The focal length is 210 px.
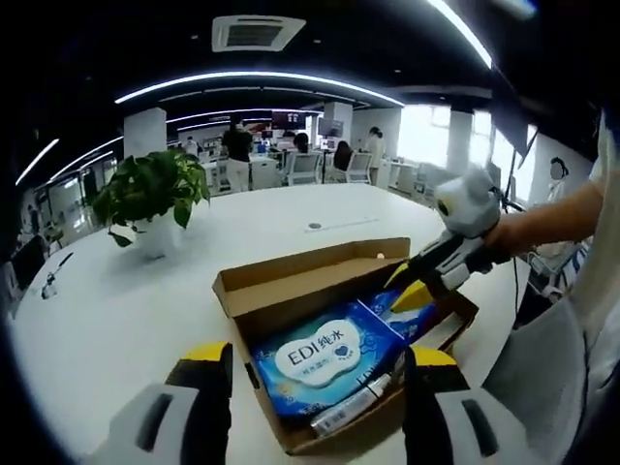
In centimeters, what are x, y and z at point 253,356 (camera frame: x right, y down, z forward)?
(-8.1, 12.6, 21.8)

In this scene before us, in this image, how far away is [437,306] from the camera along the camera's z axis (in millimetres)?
278

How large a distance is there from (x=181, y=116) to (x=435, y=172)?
6916 mm

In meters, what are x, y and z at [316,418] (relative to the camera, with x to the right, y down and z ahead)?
(-0.003, 0.170, 0.160)

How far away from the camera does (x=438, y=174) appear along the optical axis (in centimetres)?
366.6

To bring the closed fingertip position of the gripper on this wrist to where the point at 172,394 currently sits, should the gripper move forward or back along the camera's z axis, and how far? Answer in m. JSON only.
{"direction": "back", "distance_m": 0.083}

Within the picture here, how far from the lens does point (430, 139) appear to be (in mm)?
3809

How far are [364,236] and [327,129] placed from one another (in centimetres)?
351.2

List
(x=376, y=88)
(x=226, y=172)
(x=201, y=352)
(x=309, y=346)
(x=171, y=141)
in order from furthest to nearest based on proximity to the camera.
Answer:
1. (x=171, y=141)
2. (x=376, y=88)
3. (x=226, y=172)
4. (x=309, y=346)
5. (x=201, y=352)

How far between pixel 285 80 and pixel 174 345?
505.8 cm

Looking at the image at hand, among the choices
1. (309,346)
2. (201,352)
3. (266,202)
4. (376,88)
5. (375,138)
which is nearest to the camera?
(201,352)

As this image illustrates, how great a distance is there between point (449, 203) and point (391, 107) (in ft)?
20.195

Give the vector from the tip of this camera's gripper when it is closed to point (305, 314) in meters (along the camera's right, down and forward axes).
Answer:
(-0.016, 0.029, 0.131)

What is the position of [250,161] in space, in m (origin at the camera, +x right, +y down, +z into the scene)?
(-1.016, -1.340, 2.664)

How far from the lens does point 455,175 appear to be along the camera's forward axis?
3535mm

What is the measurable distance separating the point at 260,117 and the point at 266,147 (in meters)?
1.680

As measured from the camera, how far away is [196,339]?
259 millimetres

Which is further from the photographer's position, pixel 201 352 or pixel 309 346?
pixel 309 346

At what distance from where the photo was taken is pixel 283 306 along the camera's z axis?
9.17 inches

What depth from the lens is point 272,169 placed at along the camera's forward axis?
2.851 m

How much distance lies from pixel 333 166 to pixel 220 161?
180.9 centimetres

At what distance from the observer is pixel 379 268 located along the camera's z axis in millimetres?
299

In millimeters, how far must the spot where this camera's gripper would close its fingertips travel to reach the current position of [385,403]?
96

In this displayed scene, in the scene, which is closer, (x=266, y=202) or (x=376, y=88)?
(x=266, y=202)

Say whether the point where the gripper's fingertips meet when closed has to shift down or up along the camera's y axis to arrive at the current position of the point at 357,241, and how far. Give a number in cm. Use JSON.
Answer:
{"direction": "up", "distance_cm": 7.5}

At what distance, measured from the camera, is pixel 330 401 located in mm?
174

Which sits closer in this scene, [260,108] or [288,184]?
[288,184]
